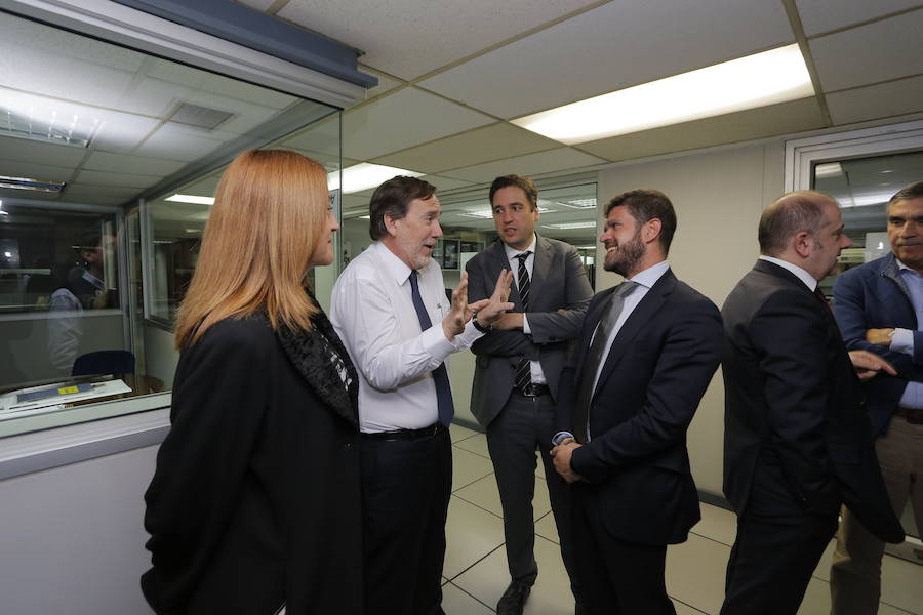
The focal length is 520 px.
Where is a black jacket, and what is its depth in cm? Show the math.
Location: (796, 406)
Edge pixels: (749, 273), (888, 541)
Size in pixels = sqrt((888 - 749)**2 + (541 - 273)**2) = 302 px
Real size ~ 81.9 cm
Depth = focal length * real size / size in pixels = 520 * 81.9 / 302 = 141.0 cm
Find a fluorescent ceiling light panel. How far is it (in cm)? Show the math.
Location: (680, 98)
Edge pixels: (514, 123), (807, 70)
Size in pixels = sqrt((807 - 514)**2 + (123 - 70)**2) = 298 px
Real size ~ 120.0 cm
Depth = focal length * real size / size in pixels = 520 * 120.0 / 298 = 209.4 cm
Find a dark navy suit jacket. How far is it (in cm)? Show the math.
Location: (645, 411)
Edge pixels: (629, 540), (668, 270)
Size in pixels = sqrt((668 - 629)**2 + (540 - 270)**2) = 273 px
Real size ~ 74.3 cm
Depth = focal length * real size / size in pixels = 520 * 74.3 / 273 = 141.5 cm
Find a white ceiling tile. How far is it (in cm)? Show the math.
Location: (714, 131)
Edge pixels: (580, 148), (820, 113)
Size in pixels = sqrt((820 - 580)**2 + (148 - 113)**2) = 243 px
Real size ~ 112.3 cm
Depth = focal length * real size / size in pixels = 520 * 112.3 / 243 = 240.3 cm
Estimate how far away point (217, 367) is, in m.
0.956
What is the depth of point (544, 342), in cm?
189.8
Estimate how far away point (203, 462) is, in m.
0.952
